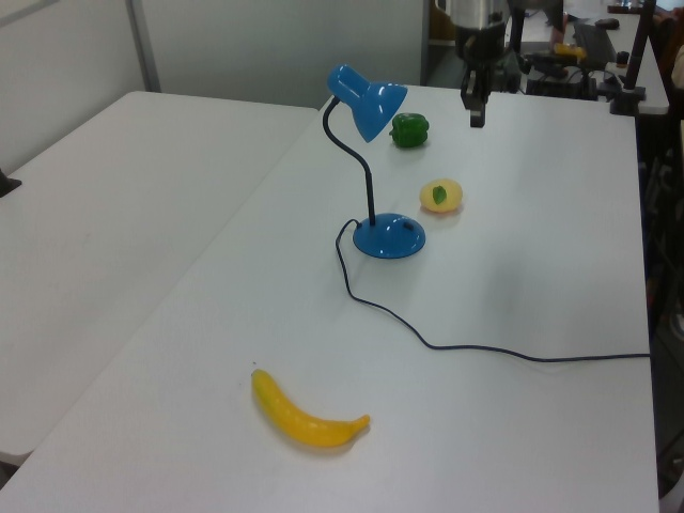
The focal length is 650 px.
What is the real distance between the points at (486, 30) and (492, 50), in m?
0.031
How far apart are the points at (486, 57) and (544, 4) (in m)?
0.158
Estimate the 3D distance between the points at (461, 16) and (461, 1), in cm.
2.2
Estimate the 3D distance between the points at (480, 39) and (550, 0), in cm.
15.2
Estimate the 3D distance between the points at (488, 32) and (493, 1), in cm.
5.0
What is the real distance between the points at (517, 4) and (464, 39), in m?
0.136
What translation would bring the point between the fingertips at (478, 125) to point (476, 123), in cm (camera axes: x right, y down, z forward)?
-0.7, 0.0, -1.5
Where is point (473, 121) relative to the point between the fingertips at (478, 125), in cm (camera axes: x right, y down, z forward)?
-1.1, -0.3, -1.8
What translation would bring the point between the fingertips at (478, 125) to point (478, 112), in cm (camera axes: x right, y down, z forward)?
-0.7, -1.5, -3.1
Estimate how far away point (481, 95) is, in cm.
104.4
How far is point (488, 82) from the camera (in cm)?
104.8
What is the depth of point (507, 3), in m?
0.943
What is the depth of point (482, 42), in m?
0.968
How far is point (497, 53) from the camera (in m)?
0.988
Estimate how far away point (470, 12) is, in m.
0.938
